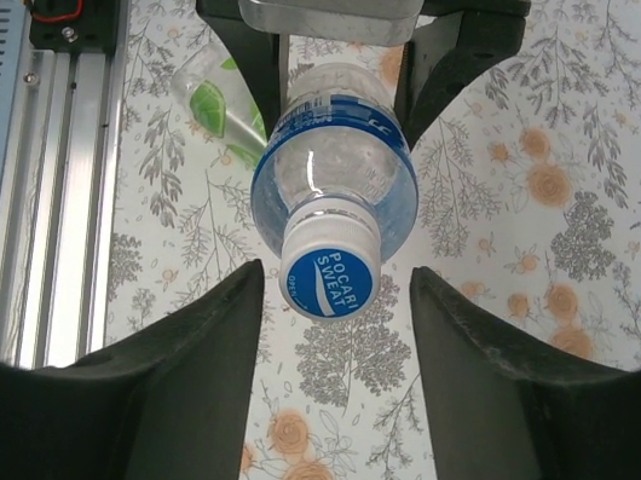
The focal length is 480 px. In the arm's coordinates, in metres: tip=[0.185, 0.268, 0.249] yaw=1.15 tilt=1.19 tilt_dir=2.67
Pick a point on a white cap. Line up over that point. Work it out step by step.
White cap: at (325, 281)
Going straight down, the gripper lands at: (336, 276)
Offset right in the image ≈ -0.004 m
Offset up in the image ≈ -0.004 m
Image right, in the arm's axes = (cos(yaw), sin(yaw)) = (cos(1.15), sin(1.15)) = (0.408, 0.913)
Image up, in the arm's axes = (-sin(yaw), cos(yaw)) = (-0.913, 0.408)
Move = offset right * image right + offset up * image up = -0.004 * (0.408, 0.913) + (-0.004) * (-0.913, 0.408) = (0.002, -0.005) m
Goal = tip + move = (0.185, 0.268) + (0.002, -0.005) = (0.187, 0.263) m
Length of the move = sqrt(0.002^2 + (-0.005)^2) = 0.005 m
Lined up before the move (within 0.02 m)? 0.005 < 0.02, so yes
